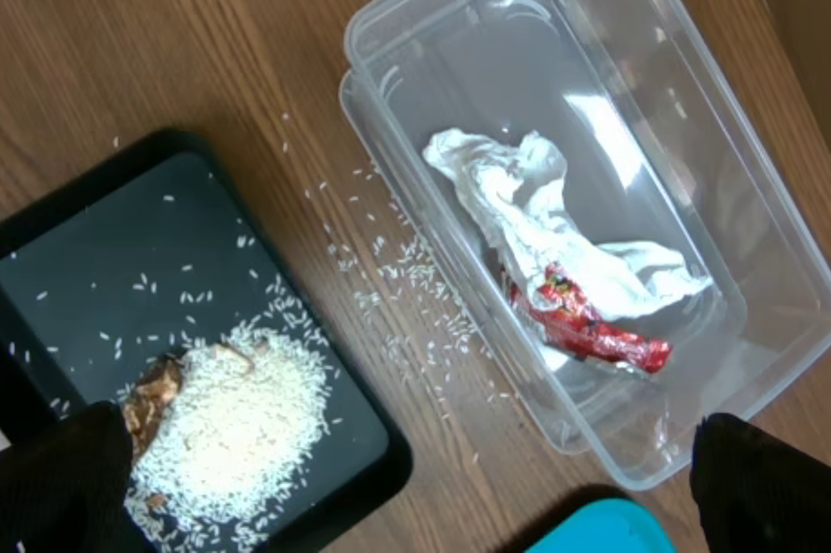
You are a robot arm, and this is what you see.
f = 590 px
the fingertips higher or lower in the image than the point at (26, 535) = higher
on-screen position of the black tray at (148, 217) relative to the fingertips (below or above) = above
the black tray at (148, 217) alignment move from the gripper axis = 174 millimetres to the left; 90 millimetres down
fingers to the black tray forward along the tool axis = 275 millimetres
